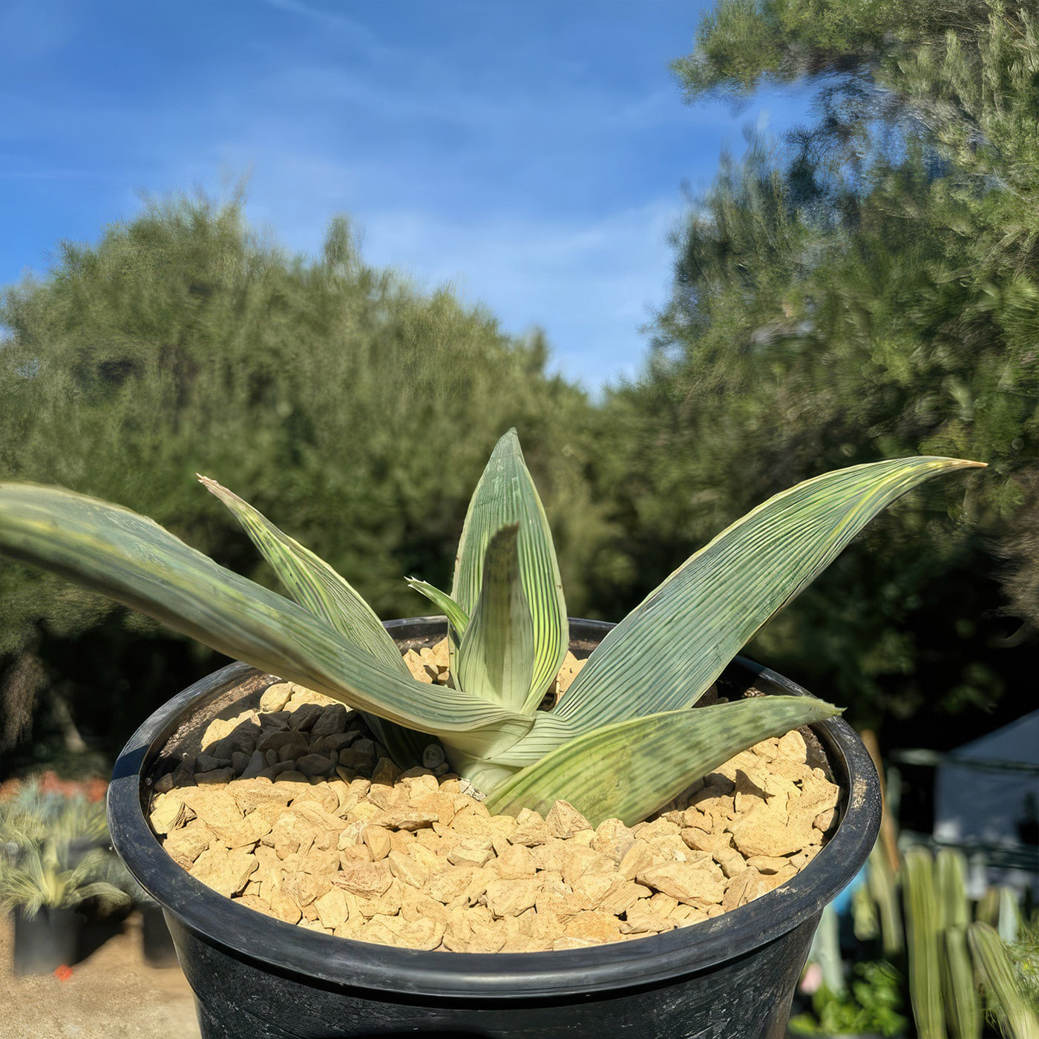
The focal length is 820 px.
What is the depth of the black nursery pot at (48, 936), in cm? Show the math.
Endpoints: (42, 906), (42, 974)
Real span ≈ 13.3 cm
Apparent span = 974 - 906 = 68 px
Depth = focal length × real span / apparent span = 820 × 13.3 / 68 = 160.4 cm
